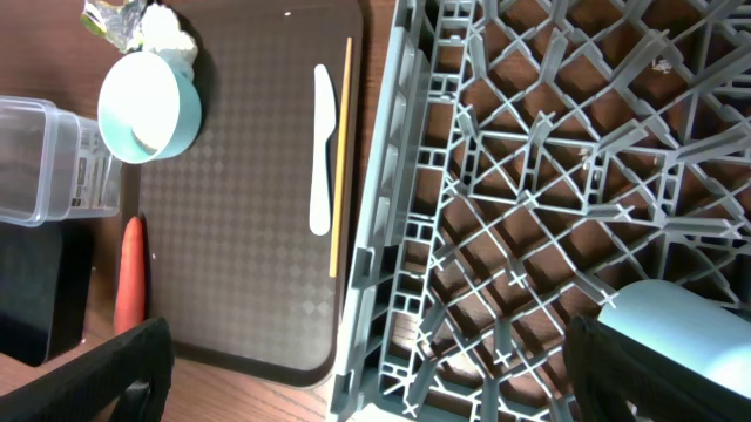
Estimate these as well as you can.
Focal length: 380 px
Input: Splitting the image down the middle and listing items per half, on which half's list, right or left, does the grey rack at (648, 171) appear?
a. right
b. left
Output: a
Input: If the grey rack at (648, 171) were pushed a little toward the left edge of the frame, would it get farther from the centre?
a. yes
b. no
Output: b
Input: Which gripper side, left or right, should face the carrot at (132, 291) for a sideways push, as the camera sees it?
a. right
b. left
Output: b
